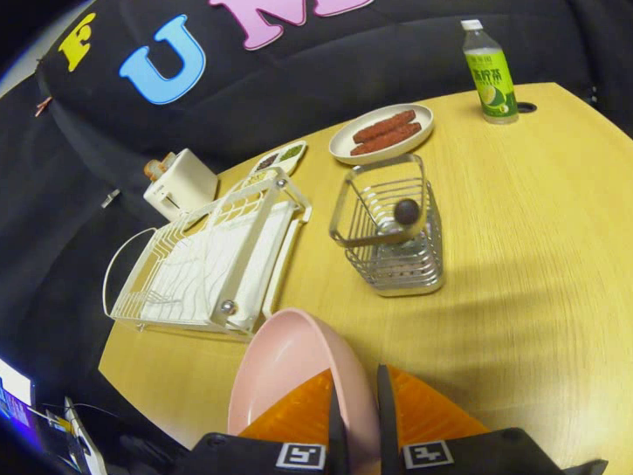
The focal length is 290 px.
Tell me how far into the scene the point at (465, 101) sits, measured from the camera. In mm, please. 476mm.
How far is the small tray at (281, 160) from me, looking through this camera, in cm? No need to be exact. 64cm.
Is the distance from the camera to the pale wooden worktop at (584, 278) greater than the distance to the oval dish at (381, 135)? No.
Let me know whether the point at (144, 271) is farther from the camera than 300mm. Yes.
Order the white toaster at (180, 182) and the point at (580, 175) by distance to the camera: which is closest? The point at (580, 175).
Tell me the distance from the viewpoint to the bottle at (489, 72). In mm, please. 287mm.
